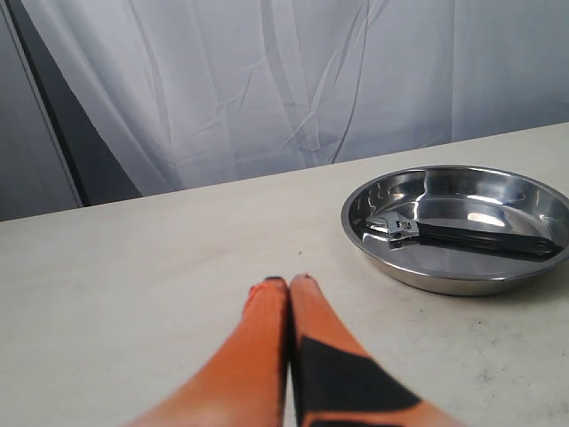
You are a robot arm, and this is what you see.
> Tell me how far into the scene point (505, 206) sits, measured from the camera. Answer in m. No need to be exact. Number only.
0.53
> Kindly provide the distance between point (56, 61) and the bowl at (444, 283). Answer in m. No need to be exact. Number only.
0.68
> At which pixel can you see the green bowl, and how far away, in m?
can't see any green bowl
